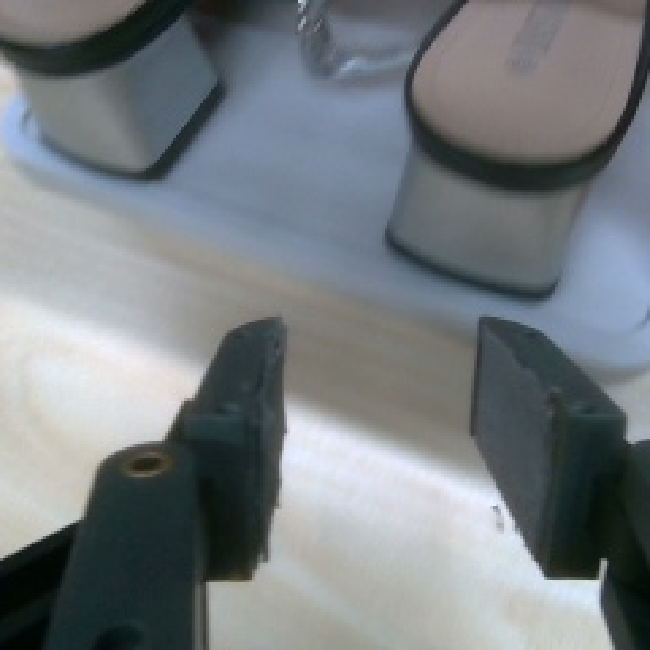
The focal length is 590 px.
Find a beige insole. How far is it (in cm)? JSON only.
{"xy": [524, 74], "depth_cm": 12.9}
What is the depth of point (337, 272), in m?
0.177
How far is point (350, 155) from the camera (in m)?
0.192
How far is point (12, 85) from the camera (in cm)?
24.0
